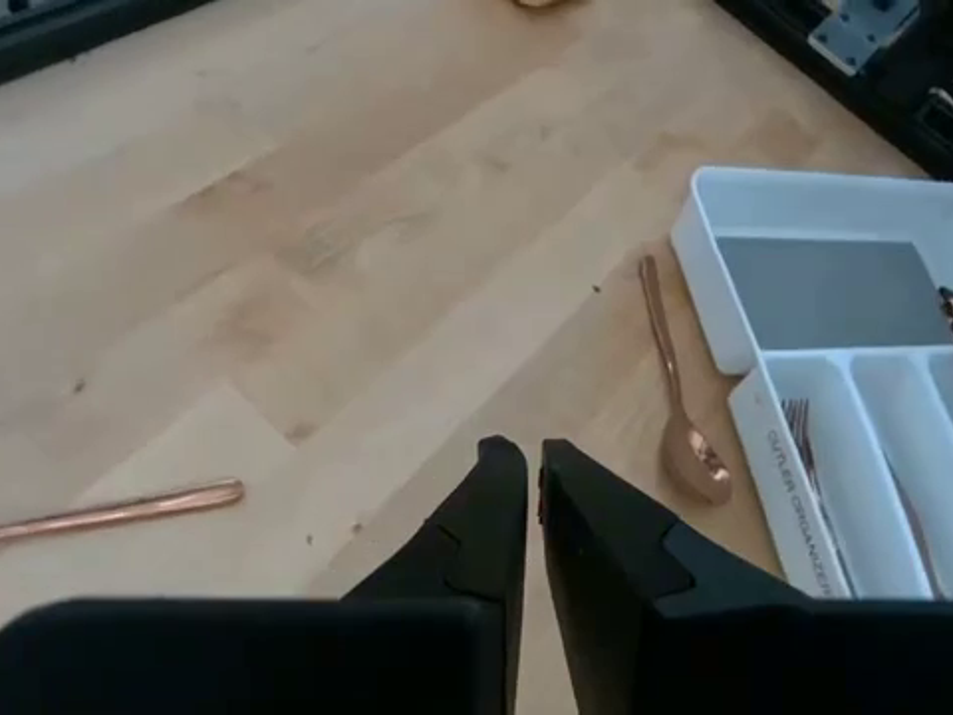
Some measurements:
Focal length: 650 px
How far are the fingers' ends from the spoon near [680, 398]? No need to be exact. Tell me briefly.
My estimate: 28 cm.

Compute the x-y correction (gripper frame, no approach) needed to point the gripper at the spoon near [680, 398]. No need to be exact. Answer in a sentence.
Go 11 cm right and 9 cm down.

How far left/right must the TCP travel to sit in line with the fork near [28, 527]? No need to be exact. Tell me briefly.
About 19 cm left.

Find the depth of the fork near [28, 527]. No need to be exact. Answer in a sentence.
It's 25 cm away.

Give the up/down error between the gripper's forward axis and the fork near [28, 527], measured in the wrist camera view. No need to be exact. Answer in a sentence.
Moving 9 cm down aligns it.

